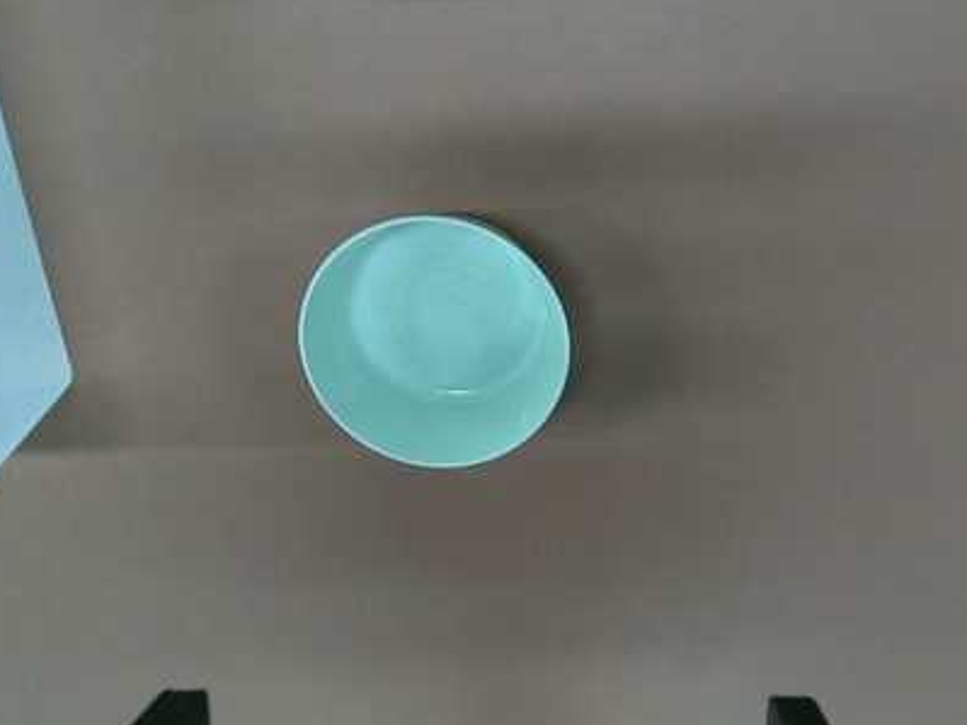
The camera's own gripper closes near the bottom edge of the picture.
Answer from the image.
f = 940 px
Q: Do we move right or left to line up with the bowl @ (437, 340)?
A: The answer is left.
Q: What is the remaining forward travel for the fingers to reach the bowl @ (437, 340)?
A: Something like 12 in.
